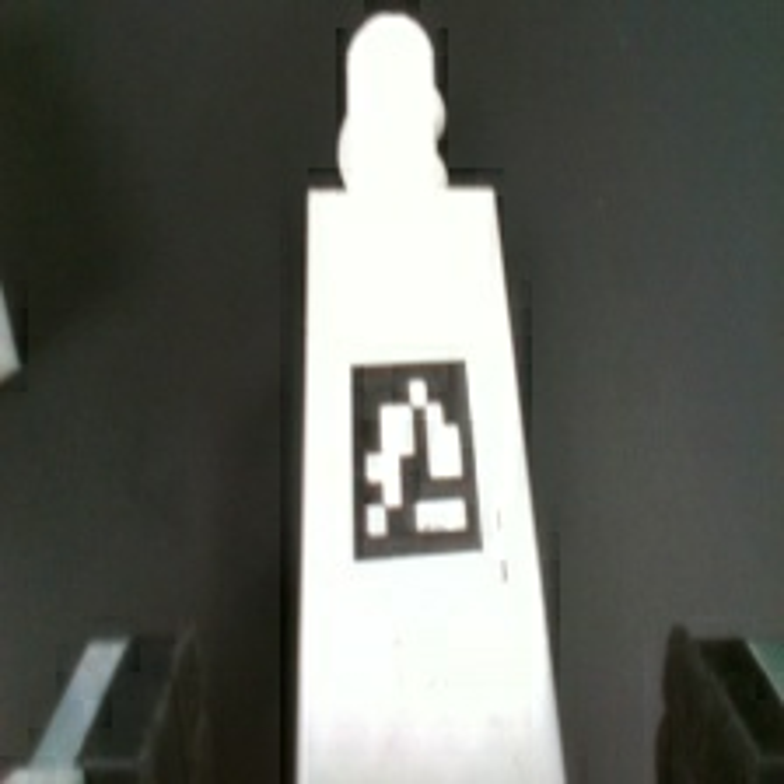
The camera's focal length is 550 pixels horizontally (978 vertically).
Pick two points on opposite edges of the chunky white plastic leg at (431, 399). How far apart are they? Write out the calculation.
True span ≈ 3.4 cm
Edges: (306, 399), (516, 399)
Span in the image = 516 - 306 = 210 px
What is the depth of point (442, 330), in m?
0.094
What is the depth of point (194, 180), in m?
0.143
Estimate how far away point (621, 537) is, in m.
0.121
